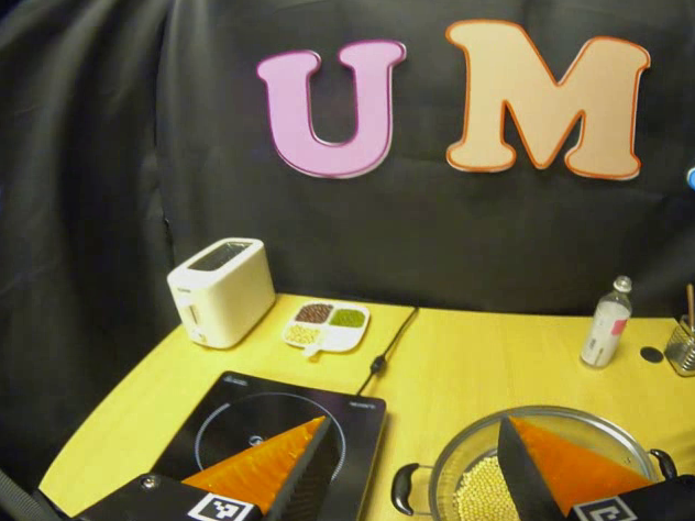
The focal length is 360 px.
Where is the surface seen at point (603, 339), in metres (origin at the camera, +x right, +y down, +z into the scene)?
(0.397, 0.143, 0.434)

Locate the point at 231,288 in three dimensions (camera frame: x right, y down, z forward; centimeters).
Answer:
(-21.9, 5.7, 63.1)

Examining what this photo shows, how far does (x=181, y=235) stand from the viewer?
82.9 centimetres

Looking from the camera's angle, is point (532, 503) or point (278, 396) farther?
point (278, 396)

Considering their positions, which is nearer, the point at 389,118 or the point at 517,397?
the point at 517,397

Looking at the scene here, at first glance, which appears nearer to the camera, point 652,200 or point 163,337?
point 652,200

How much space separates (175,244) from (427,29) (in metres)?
0.786

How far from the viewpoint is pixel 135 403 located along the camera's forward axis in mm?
497

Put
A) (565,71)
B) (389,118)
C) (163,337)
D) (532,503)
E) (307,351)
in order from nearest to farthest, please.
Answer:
(532,503) < (565,71) < (389,118) < (307,351) < (163,337)

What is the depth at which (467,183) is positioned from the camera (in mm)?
555

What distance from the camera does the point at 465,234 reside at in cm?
60.2

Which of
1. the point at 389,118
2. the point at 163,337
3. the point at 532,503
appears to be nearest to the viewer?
the point at 532,503

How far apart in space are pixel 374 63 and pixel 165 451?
0.733 m

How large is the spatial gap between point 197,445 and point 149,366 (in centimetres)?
29.7

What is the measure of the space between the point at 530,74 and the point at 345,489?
0.691 m

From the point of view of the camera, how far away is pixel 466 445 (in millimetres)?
326

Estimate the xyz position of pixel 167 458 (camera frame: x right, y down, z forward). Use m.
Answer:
(-0.253, 0.281, 0.343)

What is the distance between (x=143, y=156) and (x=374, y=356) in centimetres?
75.1

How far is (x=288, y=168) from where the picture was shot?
0.675 meters

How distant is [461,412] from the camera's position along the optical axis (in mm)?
446

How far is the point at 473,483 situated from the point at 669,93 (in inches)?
28.07

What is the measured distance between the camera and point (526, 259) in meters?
0.579

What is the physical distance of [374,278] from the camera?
721 mm
